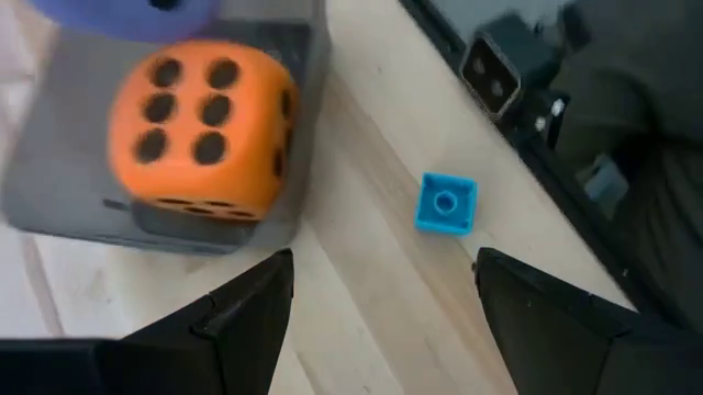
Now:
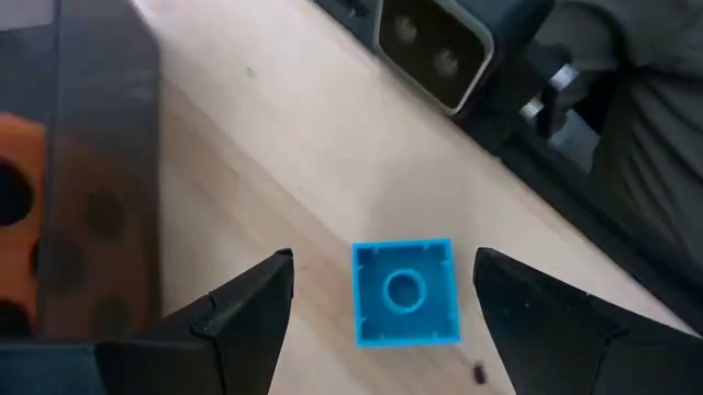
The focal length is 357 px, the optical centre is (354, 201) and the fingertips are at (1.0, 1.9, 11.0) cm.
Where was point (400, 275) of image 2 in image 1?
[445, 193]
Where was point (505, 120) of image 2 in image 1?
[527, 131]
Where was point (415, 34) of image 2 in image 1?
[483, 69]
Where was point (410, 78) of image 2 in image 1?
[476, 94]
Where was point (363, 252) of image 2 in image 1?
[427, 177]
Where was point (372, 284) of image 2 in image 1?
[429, 194]
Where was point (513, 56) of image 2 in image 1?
[533, 92]
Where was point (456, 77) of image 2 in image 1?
[501, 98]
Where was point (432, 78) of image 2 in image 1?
[489, 97]
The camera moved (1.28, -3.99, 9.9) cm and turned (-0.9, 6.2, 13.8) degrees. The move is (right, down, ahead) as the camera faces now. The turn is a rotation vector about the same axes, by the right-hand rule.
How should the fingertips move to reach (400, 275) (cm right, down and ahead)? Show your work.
In image 1: (445, 193)
Lens distortion: small
Corrected for the turn = (445, 193) rotated by (0.9, -6.2, -13.8) degrees = (400, 171)
Shift in y = 171 - 275 = -104 px
Pixels from centre = 171 - 201 = -30 px
Depth = (focal length · move down - pixels from centre · move ahead) / shift = (357 · (-3.99) - (-30) · 9.9) / (-104) = (-1424.43 - (-297)) / (-104) = -1127.43 / (-104) = 10.8 cm
Right of the camera = (x - centre x) · depth / focal length = (400 - 354) · 10.8 / 357 = 1.4 cm
Down from the camera = (y - centre y) · depth / focal length = (275 - 201) · 10.8 / 357 = 2.2 cm
From the fingertips = (right, down, depth) - fingertips = (1.4, 2.2, 10.8) - (1.0, 1.9, 11.0) = (0.4, 0.3, -0.2) cm
Between the fingers? yes
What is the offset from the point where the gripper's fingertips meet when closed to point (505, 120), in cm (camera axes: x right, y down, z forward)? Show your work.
In image 1: (527, 131)
Lens distortion: small
Corrected for the turn = (527, 131) rotated by (0.9, -6.2, -13.8) degrees = (461, 95)
Shift in x = 461 - 505 = -44 px
Pixels from centre = 461 - 354 = 107 px
Depth = (focal length · move right - pixels from centre · move ahead) / shift = (357 · 1.28 - 107 · 9.9) / (-44) = (456.96 - 1059.3) / (-44) = -602.34 / (-44) = 13.7 cm
Right of the camera = (x - centre x) · depth / focal length = (505 - 354) · 13.7 / 357 = 5.8 cm
Down from the camera = (y - centre y) · depth / focal length = (120 - 201) · 13.7 / 357 = -3.1 cm
From the fingertips = (right, down, depth) - fingertips = (5.8, -3.1, 13.7) - (1.0, 1.9, 11.0) = (4.8, -5.0, 2.7) cm
Between the fingers? no
